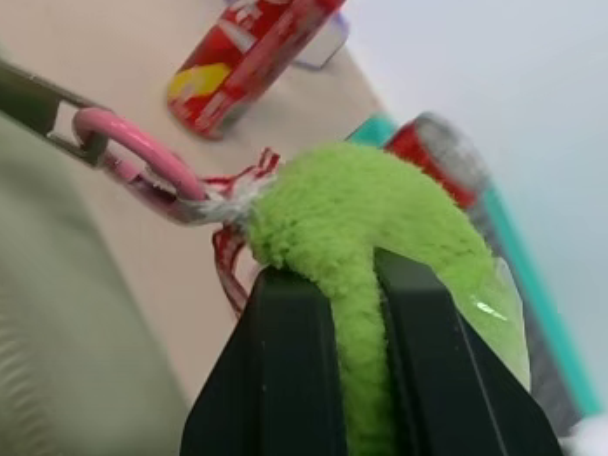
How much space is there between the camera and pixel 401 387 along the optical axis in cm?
7.0

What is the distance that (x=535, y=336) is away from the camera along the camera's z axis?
0.50 m

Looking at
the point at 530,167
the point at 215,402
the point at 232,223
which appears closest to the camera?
the point at 215,402

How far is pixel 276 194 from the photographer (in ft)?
0.32

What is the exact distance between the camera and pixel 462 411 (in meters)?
0.07

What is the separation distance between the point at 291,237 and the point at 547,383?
1.401ft

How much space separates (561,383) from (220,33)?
0.33 m

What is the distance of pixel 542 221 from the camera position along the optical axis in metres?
0.63

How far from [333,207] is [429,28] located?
0.67 meters

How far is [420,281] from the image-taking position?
0.284ft

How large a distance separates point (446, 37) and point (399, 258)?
0.65m

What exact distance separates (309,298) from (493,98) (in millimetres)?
626

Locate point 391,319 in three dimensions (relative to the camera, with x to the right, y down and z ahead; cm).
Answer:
(1.0, 1.0, 7.9)

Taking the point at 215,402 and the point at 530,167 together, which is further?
the point at 530,167

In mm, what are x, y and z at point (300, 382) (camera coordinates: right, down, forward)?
(0, 15, 67)

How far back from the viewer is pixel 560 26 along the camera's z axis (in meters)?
0.62

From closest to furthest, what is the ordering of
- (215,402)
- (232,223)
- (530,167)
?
1. (215,402)
2. (232,223)
3. (530,167)

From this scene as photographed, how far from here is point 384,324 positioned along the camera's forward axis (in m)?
0.08

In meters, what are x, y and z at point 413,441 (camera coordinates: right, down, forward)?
(0.010, 0.020, 0.065)

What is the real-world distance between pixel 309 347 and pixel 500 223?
561 millimetres

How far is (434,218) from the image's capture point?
9.9cm

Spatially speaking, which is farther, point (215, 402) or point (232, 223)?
point (232, 223)

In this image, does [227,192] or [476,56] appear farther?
[476,56]
